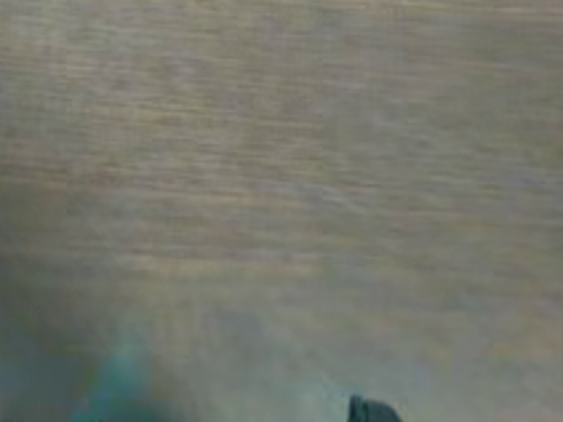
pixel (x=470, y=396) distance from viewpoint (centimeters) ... 28.3
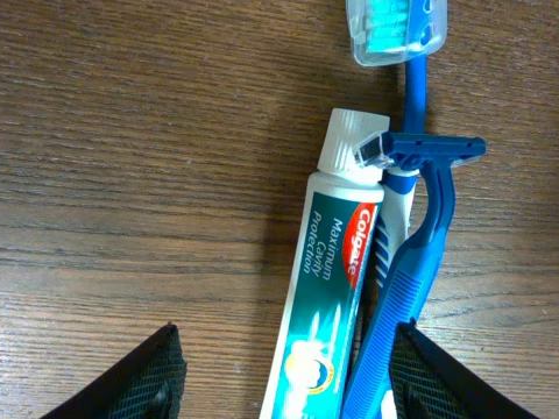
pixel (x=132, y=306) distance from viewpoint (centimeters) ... 12.2
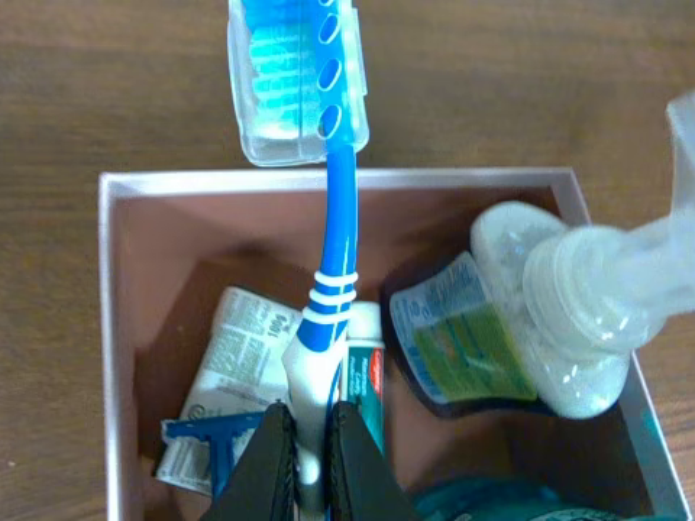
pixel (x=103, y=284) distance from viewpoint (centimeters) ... 13.5
